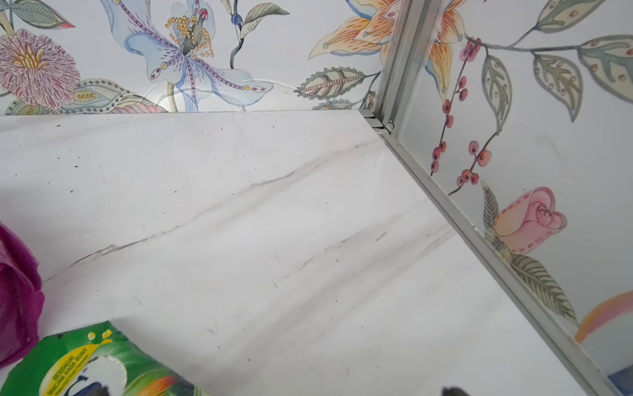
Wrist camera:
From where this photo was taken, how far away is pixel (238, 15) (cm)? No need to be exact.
approximately 42 cm
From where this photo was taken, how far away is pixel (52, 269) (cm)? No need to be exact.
approximately 21 cm
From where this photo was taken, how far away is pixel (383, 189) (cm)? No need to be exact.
approximately 35 cm
